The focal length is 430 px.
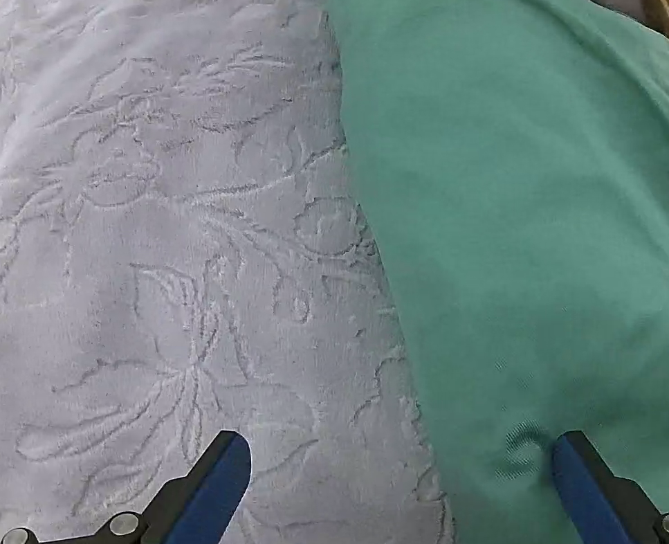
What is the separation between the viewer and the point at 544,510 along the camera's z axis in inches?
3.69

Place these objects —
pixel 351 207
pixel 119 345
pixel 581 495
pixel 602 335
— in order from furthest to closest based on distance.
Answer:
1. pixel 351 207
2. pixel 119 345
3. pixel 602 335
4. pixel 581 495

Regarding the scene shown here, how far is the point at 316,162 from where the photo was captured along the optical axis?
17.2 centimetres

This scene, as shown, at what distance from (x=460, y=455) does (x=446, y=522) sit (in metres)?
0.03

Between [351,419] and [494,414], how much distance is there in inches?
1.91

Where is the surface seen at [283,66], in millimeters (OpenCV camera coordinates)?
(-26, -97, 185)

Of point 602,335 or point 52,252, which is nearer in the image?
point 602,335

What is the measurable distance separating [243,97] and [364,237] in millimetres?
82

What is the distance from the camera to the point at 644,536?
0.171 feet

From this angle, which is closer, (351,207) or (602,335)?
(602,335)

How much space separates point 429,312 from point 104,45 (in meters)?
0.22

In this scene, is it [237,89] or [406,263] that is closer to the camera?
[406,263]

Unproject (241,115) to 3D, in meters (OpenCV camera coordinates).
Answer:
(-0.040, -0.065, 0.168)

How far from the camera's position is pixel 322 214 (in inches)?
6.45

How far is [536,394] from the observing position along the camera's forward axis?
0.11 metres

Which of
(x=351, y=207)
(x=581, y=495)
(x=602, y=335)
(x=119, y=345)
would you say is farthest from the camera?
(x=351, y=207)

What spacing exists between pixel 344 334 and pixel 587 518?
9.7cm

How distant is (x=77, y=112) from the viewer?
0.16 m

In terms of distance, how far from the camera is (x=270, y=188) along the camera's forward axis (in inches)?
6.37

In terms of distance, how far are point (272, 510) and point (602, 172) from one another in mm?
154

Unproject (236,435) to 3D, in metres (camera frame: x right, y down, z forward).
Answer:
(-0.027, 0.043, 0.106)

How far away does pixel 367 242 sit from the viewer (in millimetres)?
163

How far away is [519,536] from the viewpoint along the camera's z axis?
0.10m
